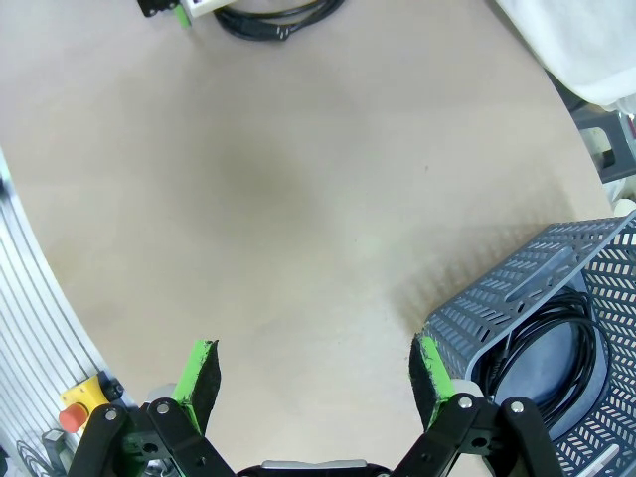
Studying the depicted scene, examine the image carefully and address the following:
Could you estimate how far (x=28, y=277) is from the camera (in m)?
0.46

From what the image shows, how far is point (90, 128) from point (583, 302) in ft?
1.85

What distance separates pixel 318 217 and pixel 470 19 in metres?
0.28

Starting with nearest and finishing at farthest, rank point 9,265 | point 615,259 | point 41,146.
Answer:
point 615,259, point 41,146, point 9,265

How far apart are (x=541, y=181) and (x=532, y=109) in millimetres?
80

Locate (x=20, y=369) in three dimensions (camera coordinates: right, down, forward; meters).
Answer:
(-0.551, 0.226, 0.471)

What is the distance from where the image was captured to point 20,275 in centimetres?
46.2

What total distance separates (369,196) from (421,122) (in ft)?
0.30

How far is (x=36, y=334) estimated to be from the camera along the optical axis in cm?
47.0

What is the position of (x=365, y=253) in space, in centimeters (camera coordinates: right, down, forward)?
(4.4, 0.7, 33.2)

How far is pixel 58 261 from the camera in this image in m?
0.32

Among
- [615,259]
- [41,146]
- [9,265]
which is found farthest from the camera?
[9,265]

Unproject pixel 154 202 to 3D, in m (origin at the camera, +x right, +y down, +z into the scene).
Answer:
(-0.158, -0.043, 0.322)

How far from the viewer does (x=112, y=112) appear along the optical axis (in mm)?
313

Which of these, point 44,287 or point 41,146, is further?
point 44,287

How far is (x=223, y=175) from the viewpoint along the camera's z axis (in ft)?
1.06

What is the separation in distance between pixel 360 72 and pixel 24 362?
27.76 inches

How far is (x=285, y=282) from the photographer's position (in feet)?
1.09

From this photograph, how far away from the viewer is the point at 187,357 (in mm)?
335

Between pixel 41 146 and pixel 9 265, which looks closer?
pixel 41 146

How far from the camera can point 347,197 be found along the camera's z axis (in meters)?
0.33

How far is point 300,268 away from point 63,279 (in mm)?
265

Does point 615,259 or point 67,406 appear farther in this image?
point 67,406
